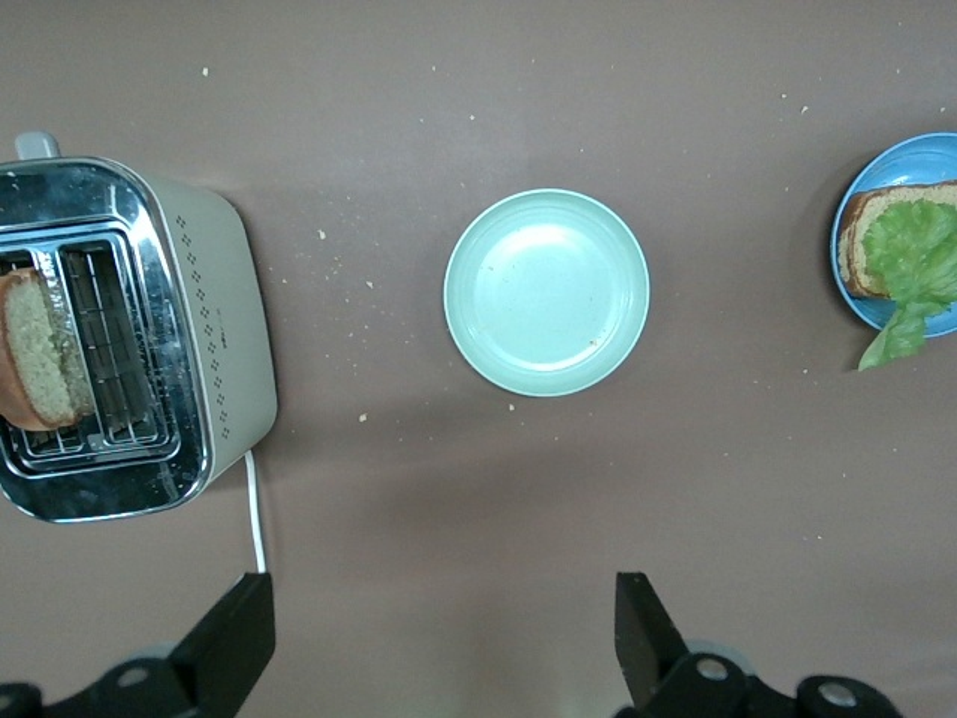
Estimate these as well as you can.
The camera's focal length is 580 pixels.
[request] I'm teleoperating. How do I nudge the gripper in its own frame to get to the slice @ <45, 388>, in cm?
[reply] left 26.9 centimetres, then up 3.0 centimetres, then forward 20.5 centimetres
[request] How should I move, left or right, to get my gripper in line with the blue plate @ <546, 277>?
[reply] right
[request] Give me the side offset to the toaster @ <141, 255>, measured from the fingertips. [cm]
[reply] left 21.6 centimetres
